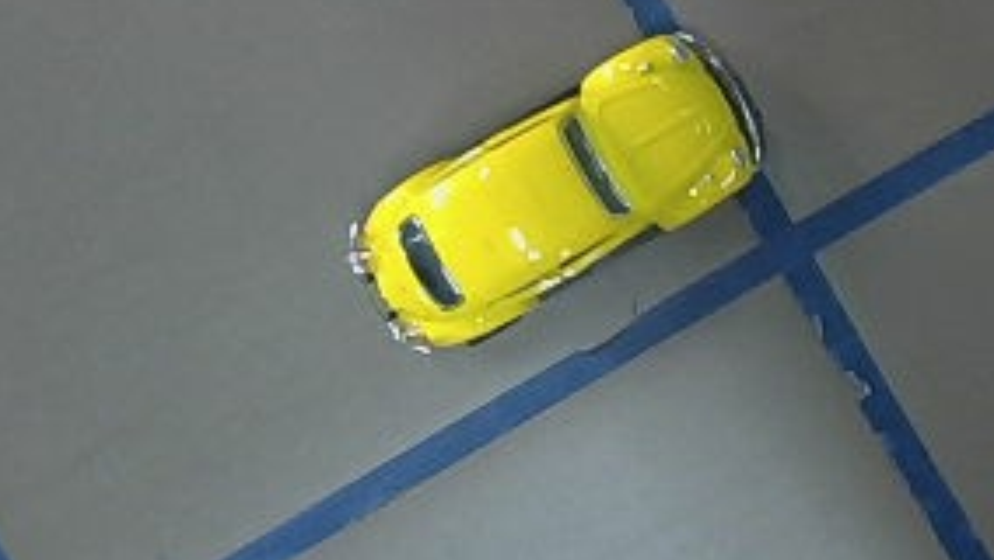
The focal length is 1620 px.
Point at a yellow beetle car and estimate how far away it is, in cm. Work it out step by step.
Location: (631, 155)
Edges: (377, 303), (740, 85)
Size in pixels = √((740 - 377)² + (303 - 85)²) = 423 px
Actual size ≈ 10.6 cm
Depth = focal length · actual size / size in pixels = 1620 · 10.6 / 423 = 40.6 cm
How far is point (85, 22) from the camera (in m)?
0.415
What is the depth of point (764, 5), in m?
0.410
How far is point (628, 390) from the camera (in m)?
0.423
